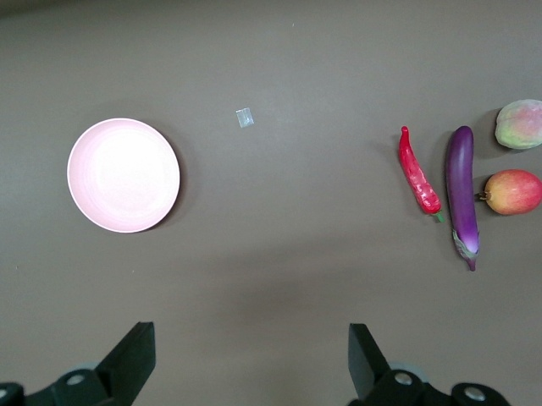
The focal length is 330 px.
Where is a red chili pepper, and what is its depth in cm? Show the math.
Pixel: (428, 199)
Edges: (400, 138), (434, 215)
Size in the image = √((434 - 400)² + (215 - 138)²) = 84 px
Real size ≈ 14.4 cm
Depth = focal length × real size / size in the image = 330 × 14.4 / 84 = 56.6 cm
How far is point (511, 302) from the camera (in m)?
0.590
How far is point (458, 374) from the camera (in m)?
0.610
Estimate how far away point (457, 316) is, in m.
0.597
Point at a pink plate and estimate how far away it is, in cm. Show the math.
Pixel: (123, 165)
Edges: (82, 134), (164, 216)
Size in the image = √((164 - 82)² + (216 - 134)²) = 116 px
Real size ≈ 19.6 cm
Depth = focal length × real size / size in the image = 330 × 19.6 / 116 = 55.8 cm
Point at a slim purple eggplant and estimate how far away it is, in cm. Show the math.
Pixel: (460, 156)
Edges: (458, 129), (465, 260)
Size in the image = √((465 - 458)² + (260 - 129)²) = 131 px
Real size ≈ 22.4 cm
Depth = focal length × real size / size in the image = 330 × 22.4 / 131 = 56.4 cm
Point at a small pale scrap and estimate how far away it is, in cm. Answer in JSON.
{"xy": [246, 118], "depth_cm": 57.0}
